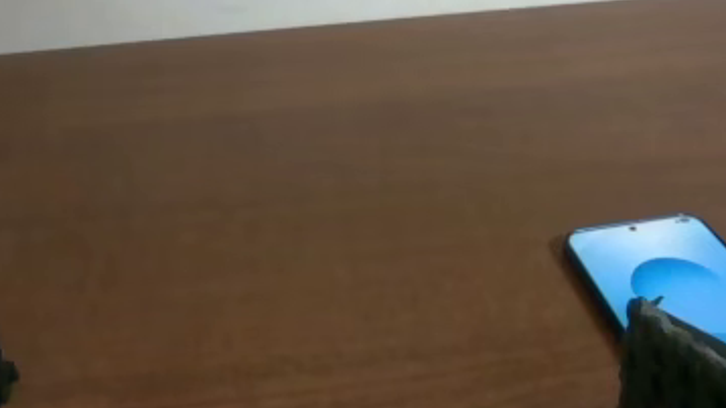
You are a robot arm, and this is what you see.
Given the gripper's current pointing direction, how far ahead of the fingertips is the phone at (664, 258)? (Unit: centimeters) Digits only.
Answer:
18.7
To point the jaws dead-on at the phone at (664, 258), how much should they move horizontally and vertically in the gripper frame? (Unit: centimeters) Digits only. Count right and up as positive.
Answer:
17.1, -13.2
